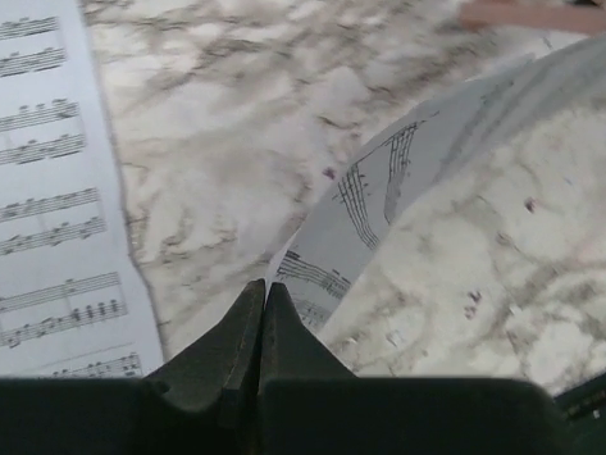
> Can you tell how far the surface at 5,232 is from the camera? Answer in inches.
11.3
> Say the depth of the surface at 10,215. Answer in inches.
11.3
> Give me the depth of the surface at 447,105. Answer in inches.
8.0
> What's the range from the camera to the surface at 154,58? Answer in inches.
12.1
> I want to know how far the surface at 154,58 is from the surface at 605,381. Answer in inches.
15.6
> does the surface at 128,199 exceed 20 in in distance from the camera
Write 1 for yes and 0 for no.
0
> The surface at 224,53 or the surface at 605,381: which one is nearer the camera?
surface at 224,53
